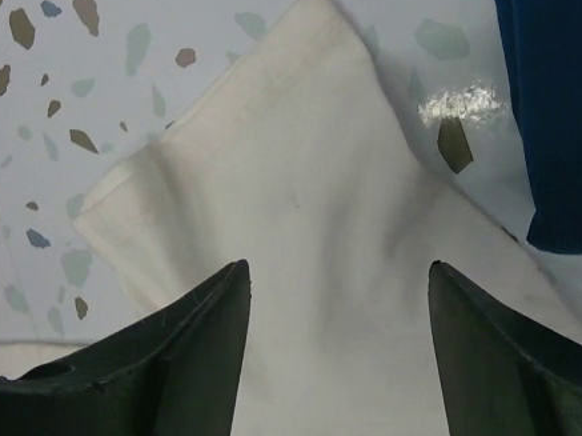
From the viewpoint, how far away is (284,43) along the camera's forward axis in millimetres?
208

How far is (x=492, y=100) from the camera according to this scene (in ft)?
0.593

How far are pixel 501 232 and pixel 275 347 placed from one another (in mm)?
113

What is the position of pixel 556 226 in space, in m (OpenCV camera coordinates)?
(0.080, 0.002, 0.152)

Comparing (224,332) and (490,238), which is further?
(490,238)

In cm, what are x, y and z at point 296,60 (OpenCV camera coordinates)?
(0.2, -6.2, 20.8)

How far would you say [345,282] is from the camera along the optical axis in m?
0.220

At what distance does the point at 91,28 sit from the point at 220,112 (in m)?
0.075

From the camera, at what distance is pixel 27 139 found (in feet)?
0.904

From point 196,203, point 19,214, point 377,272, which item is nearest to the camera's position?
point 377,272

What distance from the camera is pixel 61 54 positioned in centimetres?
25.5

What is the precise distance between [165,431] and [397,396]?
0.523 feet

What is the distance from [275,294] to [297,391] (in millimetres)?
47

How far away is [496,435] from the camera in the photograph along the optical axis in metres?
0.083

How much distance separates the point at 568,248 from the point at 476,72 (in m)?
0.070

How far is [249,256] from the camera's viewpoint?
0.236 m

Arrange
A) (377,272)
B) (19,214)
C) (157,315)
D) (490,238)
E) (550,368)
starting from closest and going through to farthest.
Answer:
(550,368) → (157,315) → (490,238) → (377,272) → (19,214)

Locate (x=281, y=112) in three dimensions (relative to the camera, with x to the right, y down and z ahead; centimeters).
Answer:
(-0.4, -4.3, 21.5)

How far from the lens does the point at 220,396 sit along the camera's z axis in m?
0.117

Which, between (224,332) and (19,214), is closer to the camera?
(224,332)

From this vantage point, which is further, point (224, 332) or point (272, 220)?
point (272, 220)

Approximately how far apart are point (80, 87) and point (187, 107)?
59 millimetres

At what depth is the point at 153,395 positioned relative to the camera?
7.7 cm
